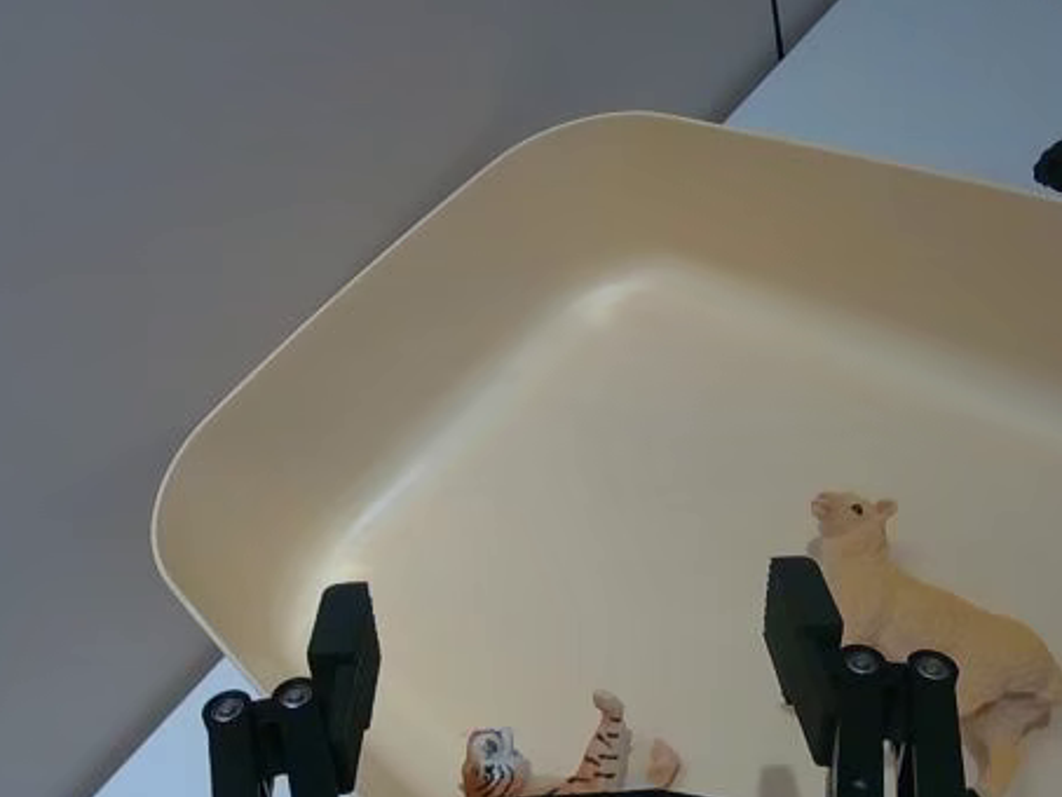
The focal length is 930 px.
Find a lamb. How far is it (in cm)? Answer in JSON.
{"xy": [1009, 690], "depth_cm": 23.2}
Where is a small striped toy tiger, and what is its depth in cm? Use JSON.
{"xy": [493, 772], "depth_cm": 26.8}
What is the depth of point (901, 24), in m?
0.51
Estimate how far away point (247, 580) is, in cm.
32.4
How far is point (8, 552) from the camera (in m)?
0.28
